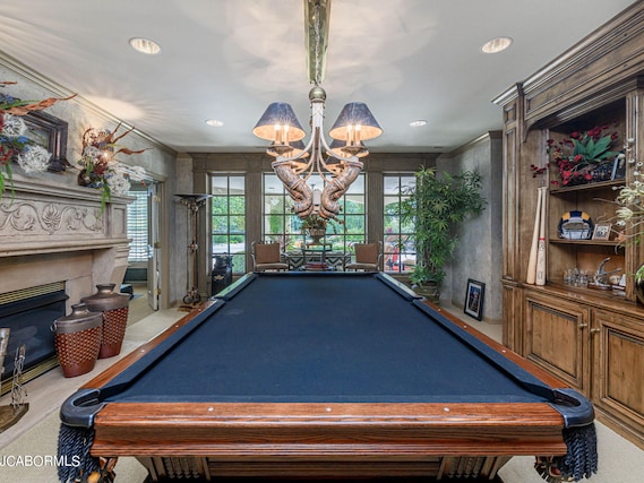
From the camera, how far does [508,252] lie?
114 inches

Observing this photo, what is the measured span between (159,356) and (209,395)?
0.34m

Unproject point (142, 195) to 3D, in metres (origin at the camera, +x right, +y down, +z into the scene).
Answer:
(-3.97, -1.02, 6.69)

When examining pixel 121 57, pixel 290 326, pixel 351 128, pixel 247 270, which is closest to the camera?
pixel 290 326

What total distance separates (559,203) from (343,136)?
6.81ft

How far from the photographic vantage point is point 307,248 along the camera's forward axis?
5.35m

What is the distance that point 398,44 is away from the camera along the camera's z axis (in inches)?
81.8

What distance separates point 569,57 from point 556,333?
6.63ft

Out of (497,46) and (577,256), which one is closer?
(497,46)

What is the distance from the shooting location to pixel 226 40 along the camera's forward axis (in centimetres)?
201

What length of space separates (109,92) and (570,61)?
3.78 m

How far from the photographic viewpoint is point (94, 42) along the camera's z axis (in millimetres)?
2040

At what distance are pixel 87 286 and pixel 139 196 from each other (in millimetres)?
4103

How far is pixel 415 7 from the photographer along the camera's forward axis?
68.0 inches

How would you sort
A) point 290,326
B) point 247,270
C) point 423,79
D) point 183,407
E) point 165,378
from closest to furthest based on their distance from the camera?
1. point 183,407
2. point 165,378
3. point 290,326
4. point 423,79
5. point 247,270

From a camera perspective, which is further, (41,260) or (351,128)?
(41,260)

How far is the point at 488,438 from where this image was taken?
0.79m

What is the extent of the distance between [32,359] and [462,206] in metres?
5.07

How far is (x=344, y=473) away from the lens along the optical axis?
945 mm

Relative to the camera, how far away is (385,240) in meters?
5.39

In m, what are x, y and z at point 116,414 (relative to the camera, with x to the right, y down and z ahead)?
(-0.51, 0.43, 0.75)

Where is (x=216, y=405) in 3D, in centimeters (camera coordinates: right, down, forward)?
(-27, 42, 78)

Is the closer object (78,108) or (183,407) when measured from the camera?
(183,407)
